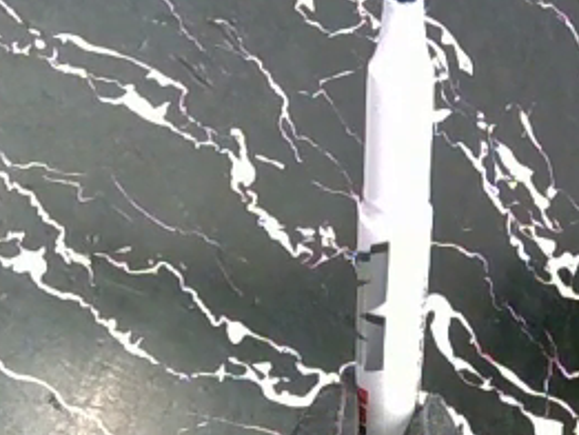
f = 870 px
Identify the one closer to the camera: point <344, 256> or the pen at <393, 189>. The pen at <393, 189>
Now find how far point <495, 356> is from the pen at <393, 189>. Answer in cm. Roughly 26.0 centimetres
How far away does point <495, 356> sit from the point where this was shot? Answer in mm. Roughly 353 millimetres
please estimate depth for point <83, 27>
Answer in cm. Roughly 29.1 centimetres
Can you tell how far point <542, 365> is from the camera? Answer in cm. Roughly 36.6 centimetres
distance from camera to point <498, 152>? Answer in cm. Roughly 38.3 centimetres
